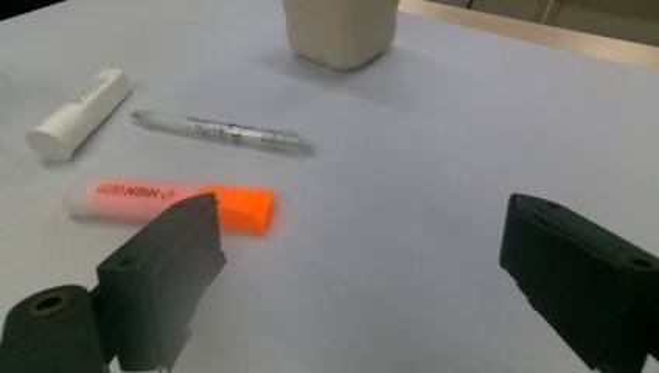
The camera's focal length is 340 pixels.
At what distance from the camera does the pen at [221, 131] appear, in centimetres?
I'd say 23.4 cm.
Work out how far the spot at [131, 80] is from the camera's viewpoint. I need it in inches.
Close to 11.8 in.
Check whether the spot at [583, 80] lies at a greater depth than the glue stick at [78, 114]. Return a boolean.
True
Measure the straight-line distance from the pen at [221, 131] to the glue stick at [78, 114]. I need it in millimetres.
The distance is about 101 mm.
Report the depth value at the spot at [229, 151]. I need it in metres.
It's about 0.231 m away.
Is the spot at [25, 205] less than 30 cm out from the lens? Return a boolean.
True
